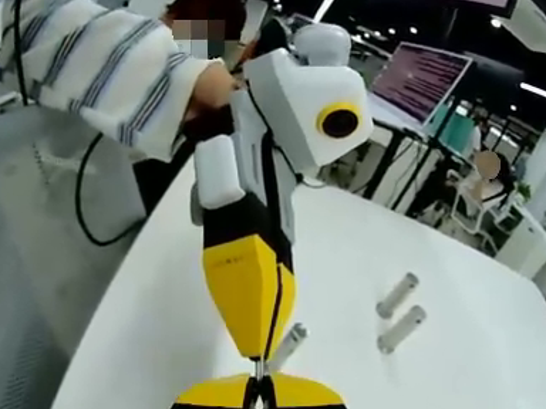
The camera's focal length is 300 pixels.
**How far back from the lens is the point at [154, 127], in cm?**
20.1cm

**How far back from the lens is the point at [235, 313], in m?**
0.112m

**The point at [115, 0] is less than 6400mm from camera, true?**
yes

